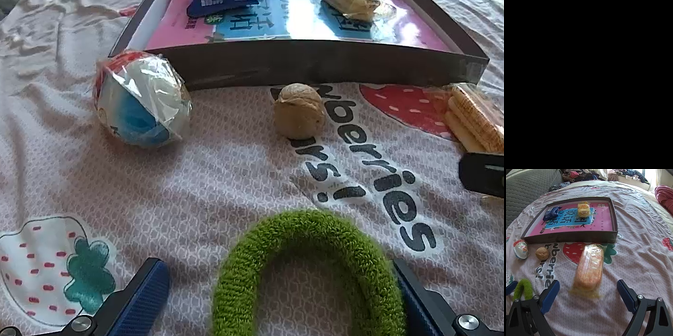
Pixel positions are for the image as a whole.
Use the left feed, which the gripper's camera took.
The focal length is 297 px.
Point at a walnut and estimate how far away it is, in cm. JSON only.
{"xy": [299, 110], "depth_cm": 15.7}
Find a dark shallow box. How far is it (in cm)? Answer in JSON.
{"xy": [296, 70], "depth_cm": 19.5}
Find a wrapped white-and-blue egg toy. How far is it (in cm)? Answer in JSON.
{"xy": [140, 105], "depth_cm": 12.9}
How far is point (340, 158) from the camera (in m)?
0.159
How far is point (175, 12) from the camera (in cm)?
26.3
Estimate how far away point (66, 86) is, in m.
0.193
